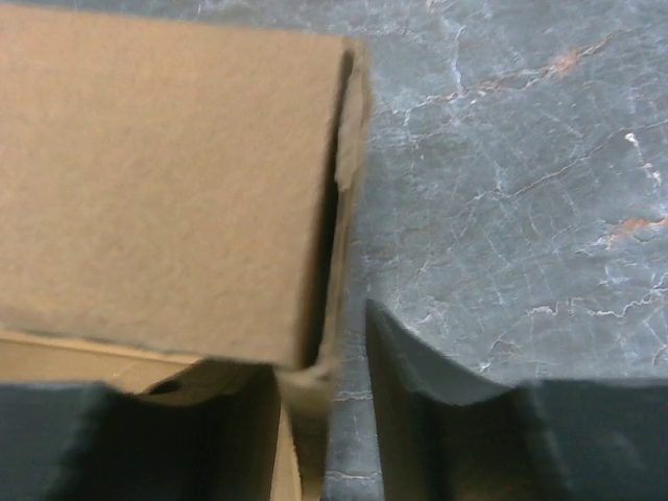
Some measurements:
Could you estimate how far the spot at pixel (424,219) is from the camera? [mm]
roughly 222mm
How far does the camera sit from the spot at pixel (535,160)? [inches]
roughly 8.8in
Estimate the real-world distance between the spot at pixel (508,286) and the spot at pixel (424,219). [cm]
roughly 5.7cm
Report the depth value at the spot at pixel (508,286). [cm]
roughly 21.5cm
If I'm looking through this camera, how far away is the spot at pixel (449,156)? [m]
roughly 0.226m
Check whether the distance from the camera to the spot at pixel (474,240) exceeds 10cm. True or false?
true
